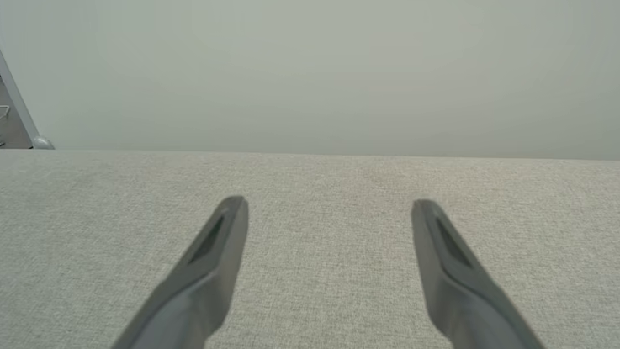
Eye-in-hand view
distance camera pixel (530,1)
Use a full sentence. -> The depth of pixel (530,1) is 46.6 cm.
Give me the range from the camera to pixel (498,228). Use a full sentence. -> In camera coordinates, pixel (498,228) has a depth of 30.9 cm.
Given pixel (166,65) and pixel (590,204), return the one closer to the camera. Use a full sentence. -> Of pixel (166,65) and pixel (590,204), nearest the camera position is pixel (590,204).
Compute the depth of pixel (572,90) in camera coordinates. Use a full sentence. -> In this image, the depth of pixel (572,90) is roughly 50.8 cm.
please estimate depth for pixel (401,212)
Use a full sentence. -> From where the picture was taken, pixel (401,212) is about 32.2 cm away.
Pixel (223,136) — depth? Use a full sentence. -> Pixel (223,136) appears at a camera distance of 67.6 cm.
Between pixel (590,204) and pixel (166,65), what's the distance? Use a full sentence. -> As the crow flies, pixel (590,204) to pixel (166,65) is 56.8 cm.
